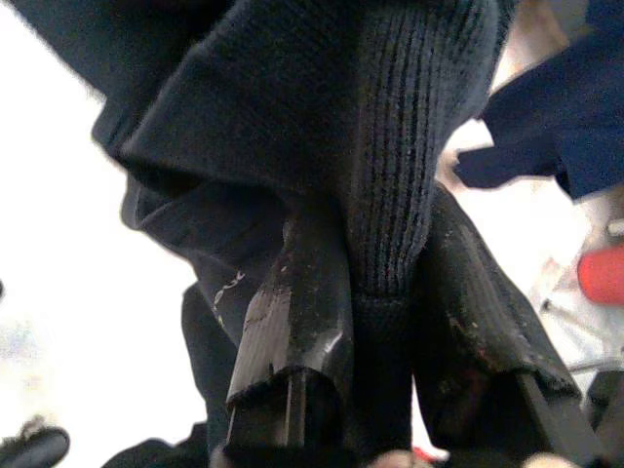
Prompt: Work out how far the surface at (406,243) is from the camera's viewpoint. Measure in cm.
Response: Approximately 6.2 cm.

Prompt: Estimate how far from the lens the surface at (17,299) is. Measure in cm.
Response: Close to 65.6 cm.

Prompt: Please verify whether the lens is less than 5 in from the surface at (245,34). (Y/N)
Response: Y

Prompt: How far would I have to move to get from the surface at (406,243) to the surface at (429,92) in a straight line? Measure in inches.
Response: 0.9 in

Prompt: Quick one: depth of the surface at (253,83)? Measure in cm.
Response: I'd estimate 7.0 cm.

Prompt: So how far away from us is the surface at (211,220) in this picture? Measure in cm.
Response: Around 12.4 cm.

